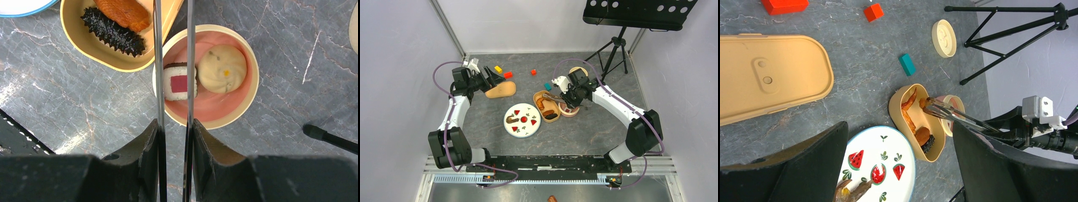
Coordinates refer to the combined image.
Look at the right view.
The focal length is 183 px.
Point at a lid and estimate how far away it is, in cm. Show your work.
Pixel: (771, 75)
Endpoints: (776, 35), (776, 111)
Size in pixels = 111 - 35 = 76 px
Real size ≈ 10.4 cm
Distance = focal length * real size / size in pixels = 183 * 10.4 / 76 = 25.0 cm
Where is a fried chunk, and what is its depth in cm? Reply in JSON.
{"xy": [924, 102], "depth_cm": 42.5}
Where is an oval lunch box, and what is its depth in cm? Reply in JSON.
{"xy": [891, 105], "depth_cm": 38.7}
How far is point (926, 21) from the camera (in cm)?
53.1
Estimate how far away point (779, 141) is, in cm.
25.0
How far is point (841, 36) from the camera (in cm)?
33.0
